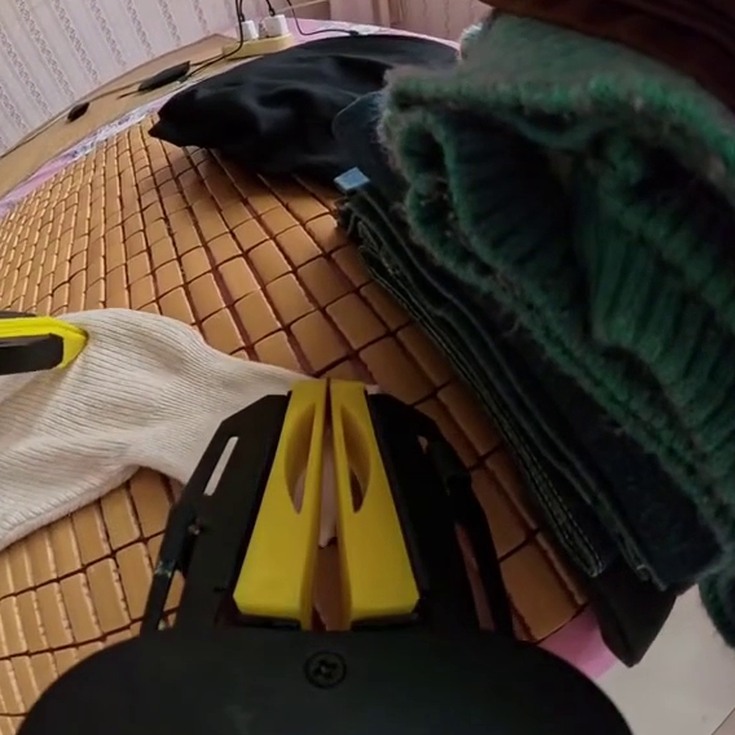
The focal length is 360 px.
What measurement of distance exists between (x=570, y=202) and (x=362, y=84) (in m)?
0.42

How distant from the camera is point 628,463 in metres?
0.11

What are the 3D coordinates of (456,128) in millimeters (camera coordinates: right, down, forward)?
(30, -75, 101)

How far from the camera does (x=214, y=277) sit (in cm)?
30.0

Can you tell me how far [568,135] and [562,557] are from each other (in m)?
0.19

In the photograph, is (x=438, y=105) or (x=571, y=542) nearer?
(x=438, y=105)

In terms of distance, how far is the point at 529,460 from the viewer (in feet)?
0.52

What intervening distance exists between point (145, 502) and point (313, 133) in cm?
36.7

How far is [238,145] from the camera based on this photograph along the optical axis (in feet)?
1.14

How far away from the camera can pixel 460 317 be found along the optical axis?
0.533 feet

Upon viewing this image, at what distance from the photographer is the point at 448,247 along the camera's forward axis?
12.8 cm

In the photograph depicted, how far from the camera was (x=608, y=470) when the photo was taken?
11.4 centimetres

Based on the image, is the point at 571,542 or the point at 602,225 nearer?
the point at 602,225

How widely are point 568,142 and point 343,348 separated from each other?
185 millimetres

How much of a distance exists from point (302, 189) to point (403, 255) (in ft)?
0.71

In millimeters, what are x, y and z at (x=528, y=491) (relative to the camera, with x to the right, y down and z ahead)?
(91, 67, 186)

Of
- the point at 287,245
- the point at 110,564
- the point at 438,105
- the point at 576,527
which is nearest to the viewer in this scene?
the point at 438,105

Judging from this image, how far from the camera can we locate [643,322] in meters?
0.09

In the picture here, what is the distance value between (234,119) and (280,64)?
0.635ft

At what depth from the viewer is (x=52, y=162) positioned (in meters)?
0.64

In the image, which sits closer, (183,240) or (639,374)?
(639,374)

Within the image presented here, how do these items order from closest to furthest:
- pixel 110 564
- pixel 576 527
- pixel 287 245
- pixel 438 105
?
pixel 438 105 → pixel 576 527 → pixel 110 564 → pixel 287 245

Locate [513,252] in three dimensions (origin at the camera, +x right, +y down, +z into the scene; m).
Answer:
(0.050, -0.039, 0.116)
